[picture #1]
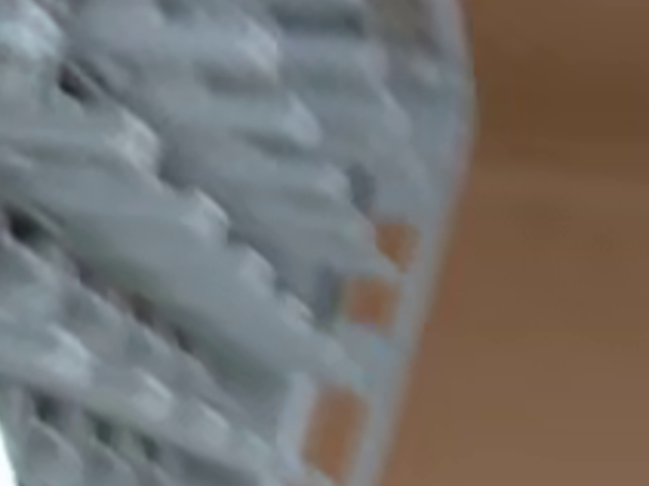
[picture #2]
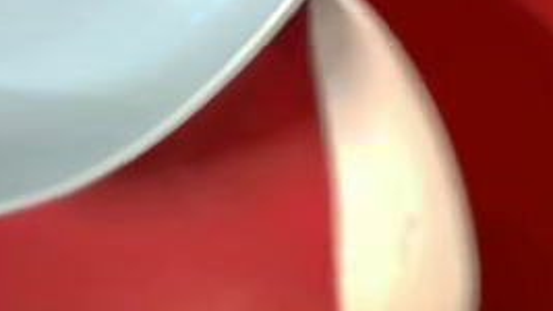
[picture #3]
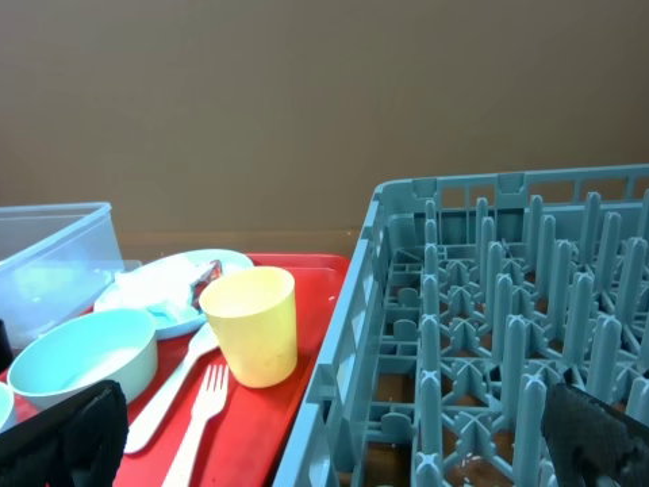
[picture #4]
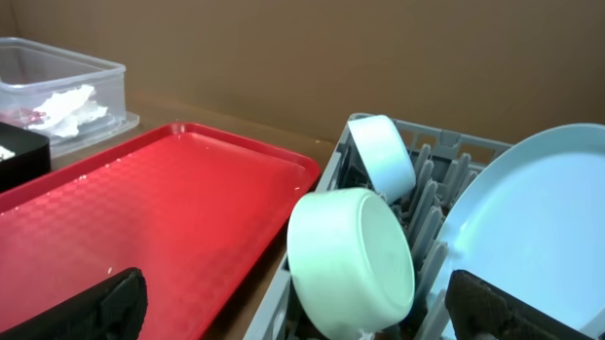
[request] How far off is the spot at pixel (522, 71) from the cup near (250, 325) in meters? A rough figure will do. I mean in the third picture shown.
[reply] 0.43 m
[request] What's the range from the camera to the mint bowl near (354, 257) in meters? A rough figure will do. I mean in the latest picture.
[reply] 0.20 m
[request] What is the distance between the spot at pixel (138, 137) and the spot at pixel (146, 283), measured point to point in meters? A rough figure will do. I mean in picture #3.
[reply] 0.28 m
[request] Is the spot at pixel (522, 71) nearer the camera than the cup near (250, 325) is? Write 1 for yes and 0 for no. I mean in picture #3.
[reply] 0
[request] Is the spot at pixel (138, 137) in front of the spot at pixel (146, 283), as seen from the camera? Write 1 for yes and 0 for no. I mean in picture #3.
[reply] 0
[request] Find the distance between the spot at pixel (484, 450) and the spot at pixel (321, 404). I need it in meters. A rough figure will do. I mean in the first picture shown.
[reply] 0.18 m
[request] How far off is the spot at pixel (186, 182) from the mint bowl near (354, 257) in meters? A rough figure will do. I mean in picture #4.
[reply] 0.31 m
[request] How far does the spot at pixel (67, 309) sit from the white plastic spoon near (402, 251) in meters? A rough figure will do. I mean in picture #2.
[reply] 0.07 m
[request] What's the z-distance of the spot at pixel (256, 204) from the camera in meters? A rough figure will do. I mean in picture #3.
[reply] 0.69 m
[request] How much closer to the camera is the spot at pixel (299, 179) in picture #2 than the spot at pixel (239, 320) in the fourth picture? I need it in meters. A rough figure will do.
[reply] 0.18 m
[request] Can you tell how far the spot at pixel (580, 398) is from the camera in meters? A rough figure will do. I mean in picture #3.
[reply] 0.08 m
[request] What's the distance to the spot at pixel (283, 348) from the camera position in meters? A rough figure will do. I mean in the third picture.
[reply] 0.36 m
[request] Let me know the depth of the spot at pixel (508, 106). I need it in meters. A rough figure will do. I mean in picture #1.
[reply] 0.68 m
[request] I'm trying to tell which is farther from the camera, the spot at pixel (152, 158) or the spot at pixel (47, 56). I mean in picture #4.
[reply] the spot at pixel (47, 56)
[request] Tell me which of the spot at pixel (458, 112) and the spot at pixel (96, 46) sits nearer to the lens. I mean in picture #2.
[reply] the spot at pixel (458, 112)
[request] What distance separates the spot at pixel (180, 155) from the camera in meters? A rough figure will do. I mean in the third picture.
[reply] 0.69 m
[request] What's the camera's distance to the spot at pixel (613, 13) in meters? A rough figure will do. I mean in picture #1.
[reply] 0.57 m
